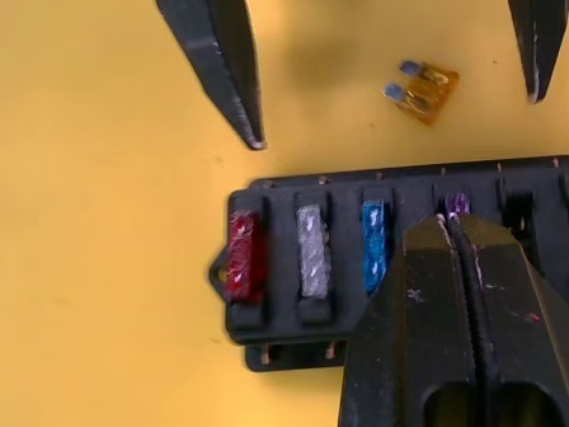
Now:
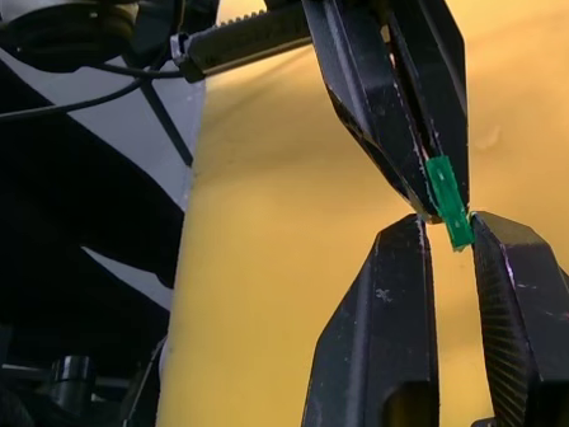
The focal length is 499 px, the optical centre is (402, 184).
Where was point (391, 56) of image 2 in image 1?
moved
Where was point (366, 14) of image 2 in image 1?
moved
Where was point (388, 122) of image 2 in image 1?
moved
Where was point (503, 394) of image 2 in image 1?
on the gripper
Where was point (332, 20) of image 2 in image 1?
moved
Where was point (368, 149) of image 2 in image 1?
on the gripper
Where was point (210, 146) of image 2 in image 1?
out of view
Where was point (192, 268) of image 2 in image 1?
out of view
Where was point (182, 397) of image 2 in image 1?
out of view
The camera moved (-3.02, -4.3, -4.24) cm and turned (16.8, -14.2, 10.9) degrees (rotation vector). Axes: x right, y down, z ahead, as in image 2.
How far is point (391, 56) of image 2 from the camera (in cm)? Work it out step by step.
Same point in image 1: it moved, so can't triangulate
Depth by eye ≈ 11.8 cm
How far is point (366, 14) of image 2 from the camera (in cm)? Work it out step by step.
Same point in image 1: it moved, so can't triangulate
Depth by eye ≈ 11.9 cm
